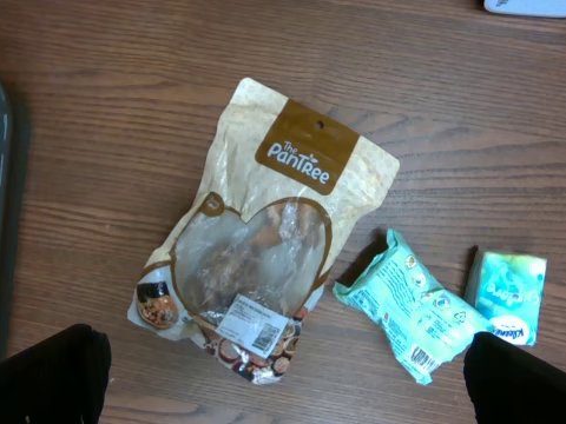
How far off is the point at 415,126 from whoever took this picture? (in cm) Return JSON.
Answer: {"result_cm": 33.4}
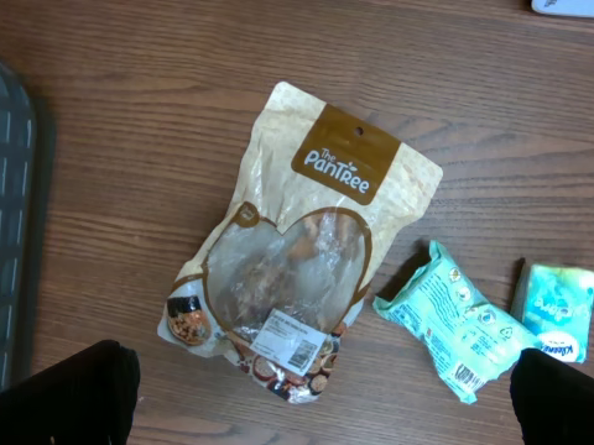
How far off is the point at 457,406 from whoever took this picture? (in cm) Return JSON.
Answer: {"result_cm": 33.1}
